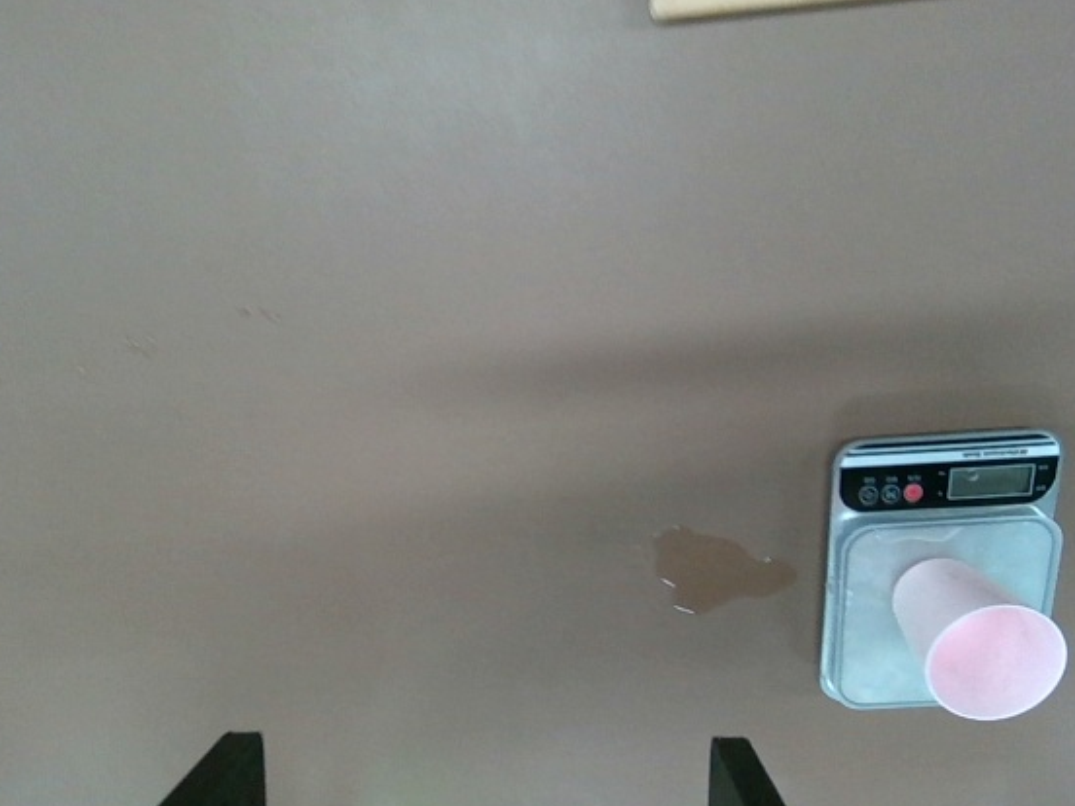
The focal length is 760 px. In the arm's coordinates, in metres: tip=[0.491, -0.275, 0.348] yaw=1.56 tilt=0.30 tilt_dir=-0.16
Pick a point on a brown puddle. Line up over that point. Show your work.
Brown puddle: at (711, 571)
Where the gripper would land: (543, 359)
Error right in the image ≈ 0.118 m
Error up in the image ≈ -0.155 m
Image right, in the arm's axes = (cos(yaw), sin(yaw)) = (cos(1.56), sin(1.56)) = (0.011, 1.000)
Image up, in the arm's axes = (-sin(yaw), cos(yaw)) = (-1.000, 0.011)
Move = error right * image right + error up * image up = 0.118 * (0.011, 1.000) + (-0.155) * (-1.000, 0.011) = (0.156, 0.116) m
Goal = tip + move = (0.491, -0.275) + (0.156, 0.116) = (0.647, -0.159) m
Distance to move = sqrt(0.156^2 + 0.116^2) = 0.194 m
Already lined up (within 0.02 m)? 0.194 >= 0.02, so no
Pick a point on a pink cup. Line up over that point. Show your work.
Pink cup: at (992, 655)
Where the gripper would land: (543, 359)
Error right in the image ≈ 0.258 m
Error up in the image ≈ -0.146 m
Image right, in the arm's axes = (cos(yaw), sin(yaw)) = (cos(1.56), sin(1.56)) = (0.011, 1.000)
Image up, in the arm's axes = (-sin(yaw), cos(yaw)) = (-1.000, 0.011)
Move = error right * image right + error up * image up = 0.258 * (0.011, 1.000) + (-0.146) * (-1.000, 0.011) = (0.149, 0.256) m
Goal = tip + move = (0.491, -0.275) + (0.149, 0.256) = (0.640, -0.019) m
Distance to move = sqrt(0.149^2 + 0.256^2) = 0.296 m
Already lined up (within 0.02 m)? 0.296 >= 0.02, so no
